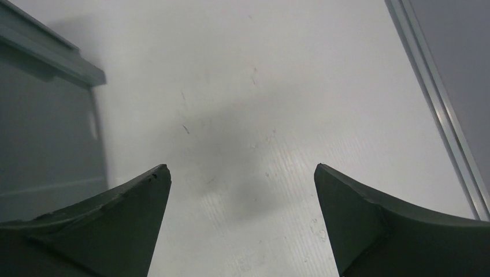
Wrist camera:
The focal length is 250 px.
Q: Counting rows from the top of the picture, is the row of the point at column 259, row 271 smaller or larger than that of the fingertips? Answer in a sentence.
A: The row number is larger for the point at column 259, row 271.
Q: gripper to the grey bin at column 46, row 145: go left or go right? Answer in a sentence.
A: To line up with the grey bin at column 46, row 145, the gripper must shift left.
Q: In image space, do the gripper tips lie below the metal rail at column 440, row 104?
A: Yes.
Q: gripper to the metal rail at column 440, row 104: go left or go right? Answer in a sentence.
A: To line up with the metal rail at column 440, row 104, the gripper must shift right.
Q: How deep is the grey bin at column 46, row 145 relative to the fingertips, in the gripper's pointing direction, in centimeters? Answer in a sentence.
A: Along where the gripper points, the separation between its tips and the grey bin at column 46, row 145 is 4.6cm.
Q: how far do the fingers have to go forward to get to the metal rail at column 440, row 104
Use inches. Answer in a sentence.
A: Along the tool axis, the metal rail at column 440, row 104 sits beyond the tool tip by 6.0in.
